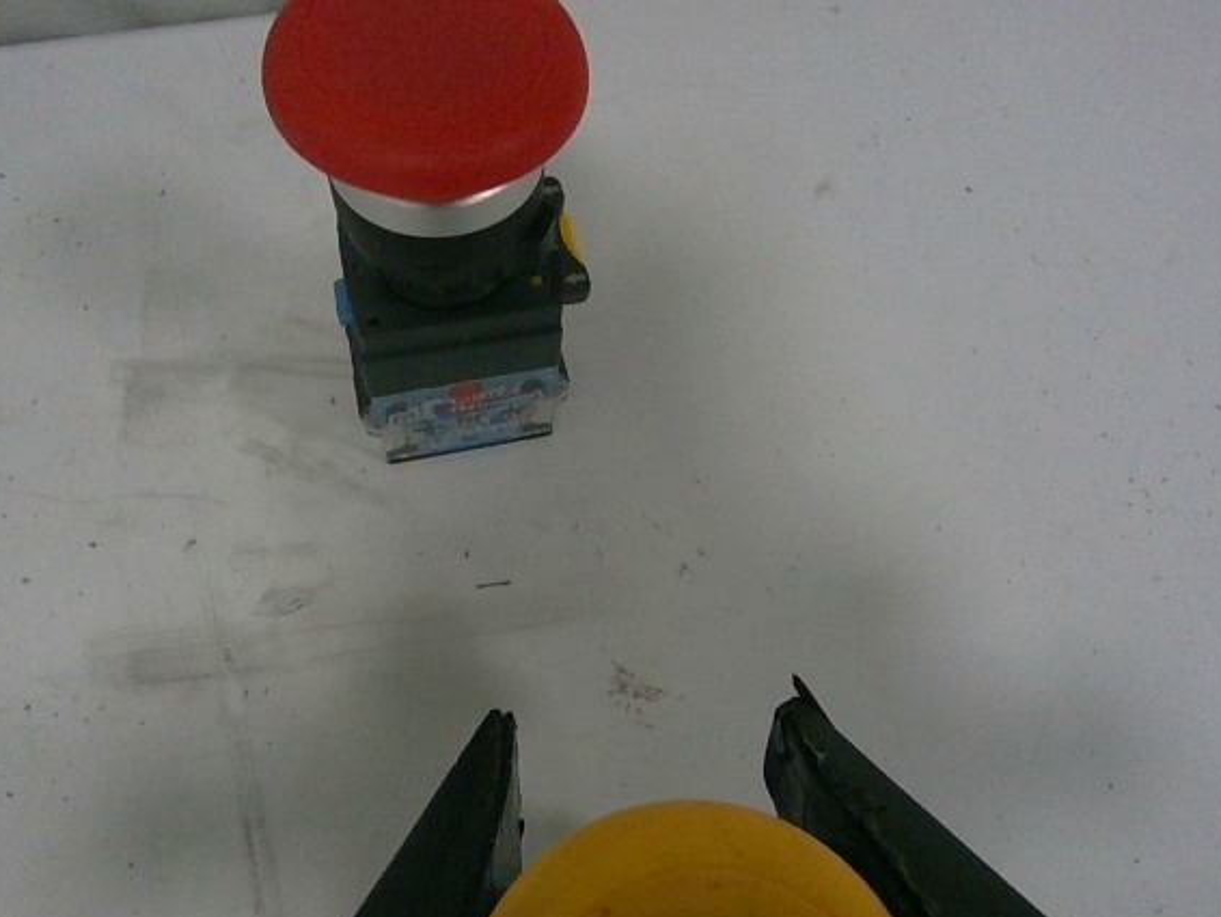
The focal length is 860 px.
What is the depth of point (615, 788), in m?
0.14
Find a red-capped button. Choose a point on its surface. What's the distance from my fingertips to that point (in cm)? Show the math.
Where the fingertips would meet: pixel (610, 721), depth ≈ 10.0 cm
Red-capped button: pixel (408, 98), depth ≈ 9.8 cm
Forward = object depth - fingertip depth = 9.8 - 10.0 = -0.2 cm
Right of the fingertips ≈ -2.3 cm
Down from the fingertips ≈ -7.2 cm
Distance = √(forward² + right² + down²) = √((-0.2)² + (-2.3)² + (-7.2)²) = 7.6 cm
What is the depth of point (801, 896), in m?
0.07
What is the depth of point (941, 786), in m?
0.14
